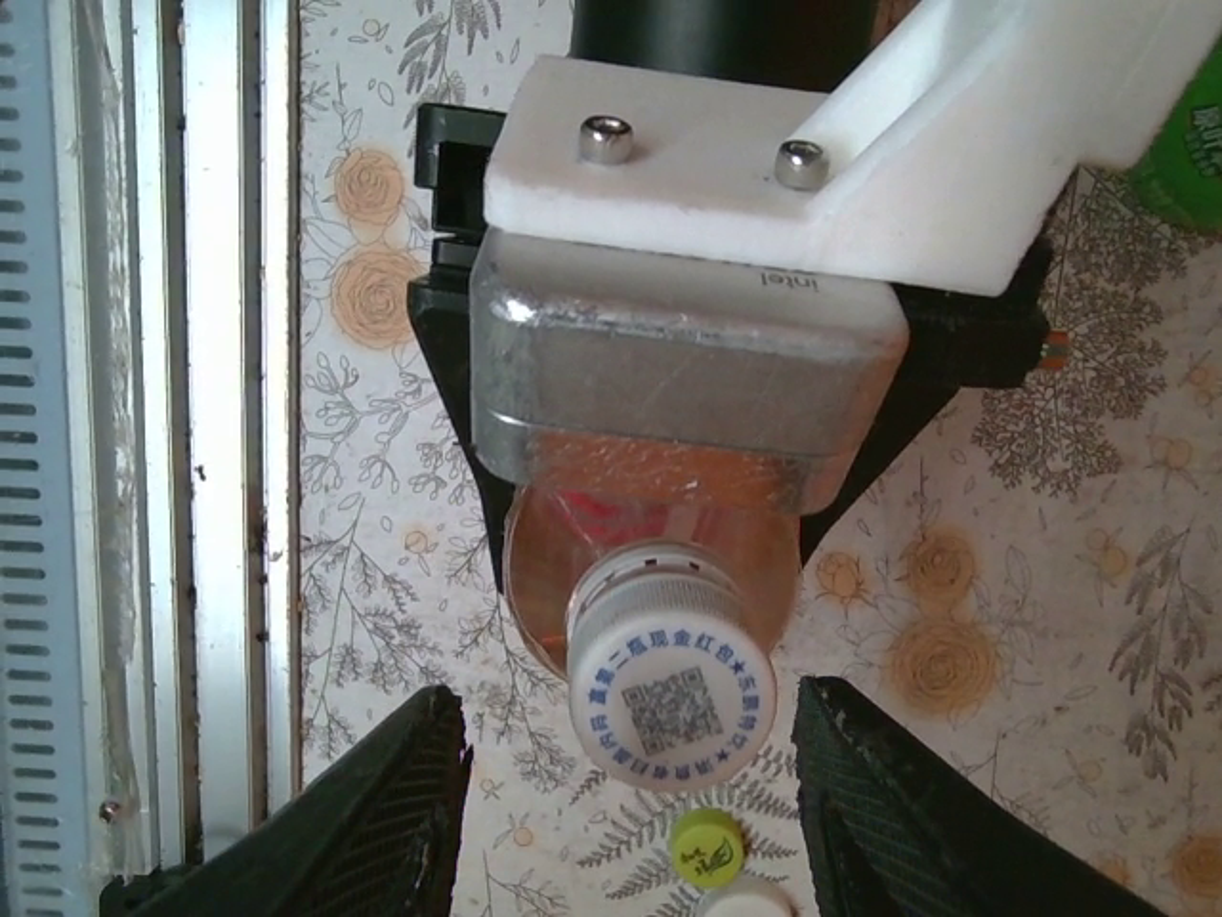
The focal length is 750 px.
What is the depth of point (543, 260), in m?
0.07
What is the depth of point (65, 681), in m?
0.31
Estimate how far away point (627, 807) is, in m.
0.31
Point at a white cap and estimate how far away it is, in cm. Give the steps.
Pixel: (673, 688)
Opposite edges: (664, 542), (678, 790)
Size in the image = √((678 − 664)² + (790 − 542)²) = 248 px
Physical size ≈ 3.6 cm
Distance = focal length × physical size ÷ size in the image = 750 × 3.6 ÷ 248 = 10.9 cm
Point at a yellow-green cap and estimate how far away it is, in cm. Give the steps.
Pixel: (707, 839)
Opposite edges: (671, 848), (743, 848)
Size in the image = 743 − 671 = 72 px
Physical size ≈ 2.9 cm
Distance = focal length × physical size ÷ size in the image = 750 × 2.9 ÷ 72 = 30.2 cm
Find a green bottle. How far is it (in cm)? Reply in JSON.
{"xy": [1177, 180], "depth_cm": 24.4}
